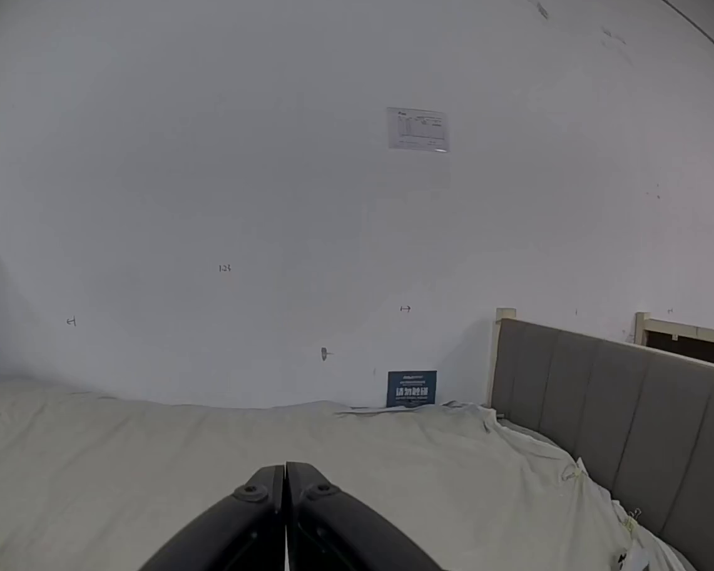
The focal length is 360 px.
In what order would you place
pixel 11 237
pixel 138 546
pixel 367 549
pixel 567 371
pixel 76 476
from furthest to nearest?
1. pixel 11 237
2. pixel 567 371
3. pixel 76 476
4. pixel 138 546
5. pixel 367 549

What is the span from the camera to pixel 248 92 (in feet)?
3.728

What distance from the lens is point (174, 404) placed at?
1.102m

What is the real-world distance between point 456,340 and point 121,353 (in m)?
1.218

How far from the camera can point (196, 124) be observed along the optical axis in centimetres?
111.4

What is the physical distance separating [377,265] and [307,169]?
40.2cm

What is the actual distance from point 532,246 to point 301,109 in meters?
0.979

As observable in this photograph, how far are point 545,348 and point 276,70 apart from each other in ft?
4.141

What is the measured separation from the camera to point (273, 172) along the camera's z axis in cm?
115.2

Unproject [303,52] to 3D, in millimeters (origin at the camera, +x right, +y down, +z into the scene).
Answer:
(-162, -886, 1159)

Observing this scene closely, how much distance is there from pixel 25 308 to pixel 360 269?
137.4 cm

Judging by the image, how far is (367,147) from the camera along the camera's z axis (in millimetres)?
1193

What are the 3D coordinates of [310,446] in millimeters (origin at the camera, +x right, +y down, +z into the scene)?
(-105, 396, 810)

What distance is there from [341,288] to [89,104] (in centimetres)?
127.4

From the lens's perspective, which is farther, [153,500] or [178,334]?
[178,334]

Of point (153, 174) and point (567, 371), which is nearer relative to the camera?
point (567, 371)

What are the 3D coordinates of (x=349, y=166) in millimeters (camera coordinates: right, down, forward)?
(-17, -410, 1185)

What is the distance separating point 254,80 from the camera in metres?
1.138

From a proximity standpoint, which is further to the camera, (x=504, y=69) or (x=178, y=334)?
(x=504, y=69)

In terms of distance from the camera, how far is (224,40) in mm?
1117

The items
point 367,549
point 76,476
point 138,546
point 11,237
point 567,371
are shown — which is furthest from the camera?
point 11,237

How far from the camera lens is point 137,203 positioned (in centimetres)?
109.0

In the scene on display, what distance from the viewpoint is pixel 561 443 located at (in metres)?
0.714
